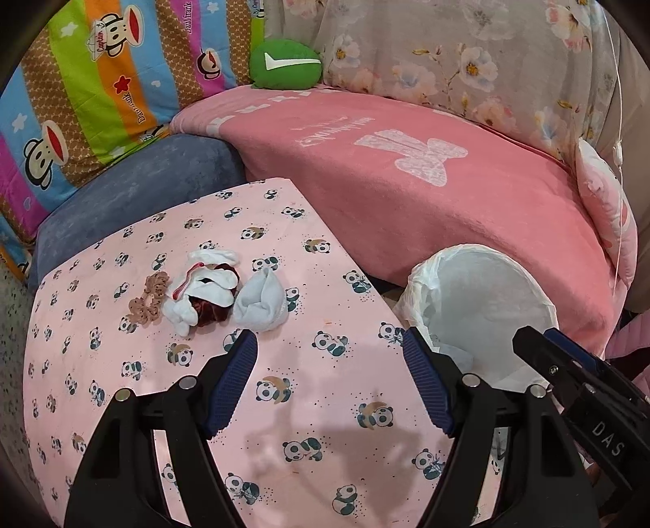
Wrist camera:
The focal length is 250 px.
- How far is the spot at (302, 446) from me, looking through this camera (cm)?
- 18.1cm
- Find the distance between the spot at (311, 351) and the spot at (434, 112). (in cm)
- 93.0cm
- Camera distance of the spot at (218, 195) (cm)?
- 42.3cm
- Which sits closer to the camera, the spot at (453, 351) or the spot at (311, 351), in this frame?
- the spot at (311, 351)
